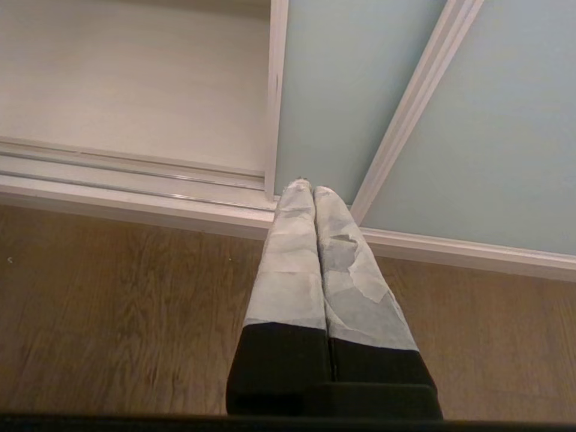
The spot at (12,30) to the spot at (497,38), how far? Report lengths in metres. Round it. Roughly 0.97 m.
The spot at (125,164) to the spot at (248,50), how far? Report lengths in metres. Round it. Roughly 0.38 m.
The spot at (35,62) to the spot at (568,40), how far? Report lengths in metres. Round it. Roughly 0.92 m.
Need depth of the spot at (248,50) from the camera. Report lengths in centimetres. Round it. 86 cm from the camera.
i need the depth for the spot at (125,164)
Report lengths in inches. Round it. That's 28 in.
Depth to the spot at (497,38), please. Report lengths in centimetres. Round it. It's roughly 34 cm from the lens.
